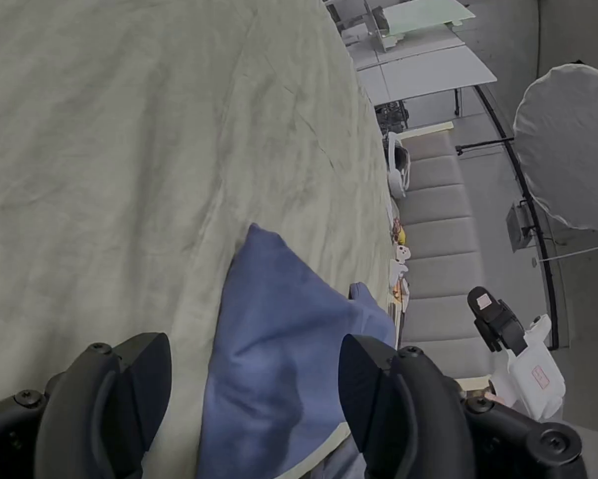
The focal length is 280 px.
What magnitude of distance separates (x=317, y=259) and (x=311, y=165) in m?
0.096

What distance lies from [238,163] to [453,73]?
333.3 centimetres

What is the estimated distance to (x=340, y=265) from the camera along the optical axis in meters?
0.346

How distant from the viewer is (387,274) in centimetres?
79.3

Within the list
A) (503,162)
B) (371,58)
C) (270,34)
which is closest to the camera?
(270,34)

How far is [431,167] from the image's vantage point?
1.212 meters

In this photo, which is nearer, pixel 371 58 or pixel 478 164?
pixel 371 58

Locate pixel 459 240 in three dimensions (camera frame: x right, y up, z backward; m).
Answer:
(0.659, -0.014, -1.052)

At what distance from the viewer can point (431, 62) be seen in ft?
8.820

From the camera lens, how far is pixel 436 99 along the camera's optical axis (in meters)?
7.005

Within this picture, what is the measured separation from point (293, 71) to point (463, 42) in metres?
3.908

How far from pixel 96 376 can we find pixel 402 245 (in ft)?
3.842

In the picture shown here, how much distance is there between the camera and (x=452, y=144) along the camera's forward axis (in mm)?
1215

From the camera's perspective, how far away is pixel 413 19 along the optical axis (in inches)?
114.90

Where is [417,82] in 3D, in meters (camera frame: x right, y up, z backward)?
(1.344, 1.651, -2.610)

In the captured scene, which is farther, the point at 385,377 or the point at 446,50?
the point at 446,50

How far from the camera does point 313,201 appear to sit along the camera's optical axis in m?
0.279

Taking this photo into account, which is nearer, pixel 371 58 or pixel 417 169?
pixel 417 169

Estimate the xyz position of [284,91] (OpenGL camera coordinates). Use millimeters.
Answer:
(-11, 141, -244)

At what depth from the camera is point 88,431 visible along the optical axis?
0.139ft

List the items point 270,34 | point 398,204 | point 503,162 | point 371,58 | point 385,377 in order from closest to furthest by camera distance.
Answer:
point 385,377 → point 270,34 → point 398,204 → point 371,58 → point 503,162

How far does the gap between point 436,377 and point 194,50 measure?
0.614 ft

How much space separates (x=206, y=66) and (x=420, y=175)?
126.9 centimetres
